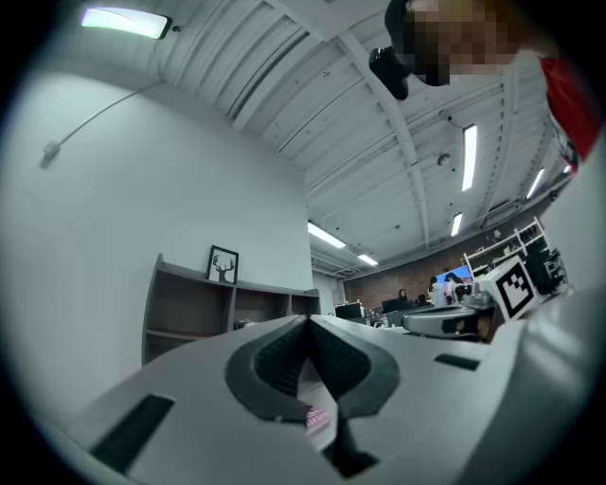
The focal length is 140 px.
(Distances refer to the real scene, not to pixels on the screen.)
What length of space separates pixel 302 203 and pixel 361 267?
424.3cm

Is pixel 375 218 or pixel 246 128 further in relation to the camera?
pixel 375 218

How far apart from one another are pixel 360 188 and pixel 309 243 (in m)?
1.507

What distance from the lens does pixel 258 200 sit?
3.401 ft

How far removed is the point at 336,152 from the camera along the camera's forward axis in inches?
63.55

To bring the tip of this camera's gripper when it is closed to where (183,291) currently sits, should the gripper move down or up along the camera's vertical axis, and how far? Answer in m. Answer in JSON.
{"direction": "down", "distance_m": 0.156}

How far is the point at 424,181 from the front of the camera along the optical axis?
1.918 m

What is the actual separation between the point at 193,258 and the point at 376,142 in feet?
7.044

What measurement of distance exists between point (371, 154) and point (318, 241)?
2186mm

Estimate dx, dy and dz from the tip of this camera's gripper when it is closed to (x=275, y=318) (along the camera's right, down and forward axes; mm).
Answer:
(-173, 389, 647)

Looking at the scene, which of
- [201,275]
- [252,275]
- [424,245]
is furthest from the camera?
[424,245]

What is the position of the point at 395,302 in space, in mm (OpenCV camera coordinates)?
(2588, 1720, 3465)

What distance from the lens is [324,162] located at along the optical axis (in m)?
1.747

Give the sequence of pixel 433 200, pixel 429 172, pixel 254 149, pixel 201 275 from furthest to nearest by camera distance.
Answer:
pixel 433 200
pixel 429 172
pixel 254 149
pixel 201 275

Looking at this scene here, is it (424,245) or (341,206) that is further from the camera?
(424,245)

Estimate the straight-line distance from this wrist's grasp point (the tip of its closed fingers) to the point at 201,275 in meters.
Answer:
0.668

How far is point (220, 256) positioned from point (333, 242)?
2.389 metres

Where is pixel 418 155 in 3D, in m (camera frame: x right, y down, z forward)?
(1.653, -1.241, 1.535)

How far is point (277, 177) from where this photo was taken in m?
1.345

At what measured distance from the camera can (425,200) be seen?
6.957 ft

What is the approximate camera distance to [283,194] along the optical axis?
130.2 cm

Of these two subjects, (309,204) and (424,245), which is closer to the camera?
(309,204)

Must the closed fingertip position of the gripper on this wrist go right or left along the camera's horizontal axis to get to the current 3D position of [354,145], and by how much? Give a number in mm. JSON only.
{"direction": "right", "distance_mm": 624}

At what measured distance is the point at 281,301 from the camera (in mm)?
770

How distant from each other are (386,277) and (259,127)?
18.135 ft

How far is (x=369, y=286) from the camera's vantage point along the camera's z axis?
4910 mm

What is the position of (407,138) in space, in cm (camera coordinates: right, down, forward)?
(122.2, -121.9, 124.2)
